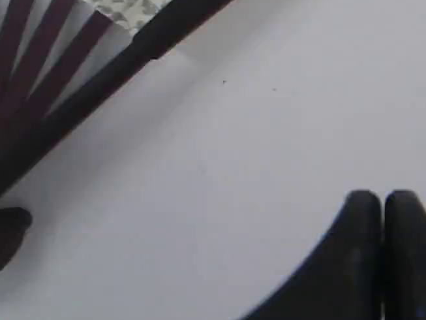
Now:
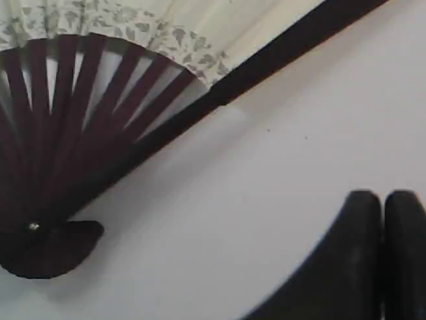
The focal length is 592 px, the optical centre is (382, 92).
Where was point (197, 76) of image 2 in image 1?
[114, 20]
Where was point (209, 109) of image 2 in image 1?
[136, 67]
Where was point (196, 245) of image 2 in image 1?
[148, 231]
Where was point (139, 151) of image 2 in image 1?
[52, 129]
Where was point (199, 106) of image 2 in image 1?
[120, 66]
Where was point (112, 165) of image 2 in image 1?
[19, 149]
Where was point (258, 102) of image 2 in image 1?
[205, 45]
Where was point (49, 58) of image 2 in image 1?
out of view
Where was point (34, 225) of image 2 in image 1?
out of view
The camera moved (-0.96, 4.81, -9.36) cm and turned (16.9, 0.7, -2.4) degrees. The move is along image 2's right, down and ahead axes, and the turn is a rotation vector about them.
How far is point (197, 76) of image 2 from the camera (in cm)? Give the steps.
Same point in image 1: (114, 20)
Lens distortion: small
Without the rotation = (114, 20) rotated by (-16.9, -0.7, 2.4) degrees = (103, 184)
Disparity in y = 184 − 76 = 108 px
Pixels from centre = 184 − 92 = 92 px
Depth = (focal length × move down − pixels from centre × move ahead) / disparity = (592 × 4.81 − 92 × (-9.36)) / 108 = (2847.52 − (-861.12)) / 108 = 3708.64 / 108 = 34.3 cm
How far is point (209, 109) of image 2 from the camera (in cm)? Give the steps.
Same point in image 1: (136, 67)
Lens distortion: small
Without the rotation = (136, 67) rotated by (-16.9, -0.7, 2.4) degrees = (118, 234)
Disparity in y = 234 − 109 = 125 px
Pixels from centre = 234 − 92 = 142 px
Depth = (focal length × move down − pixels from centre × move ahead) / disparity = (592 × 4.81 − 142 × (-9.36)) / 125 = (2847.52 − (-1329.12)) / 125 = 4176.64 / 125 = 33.4 cm
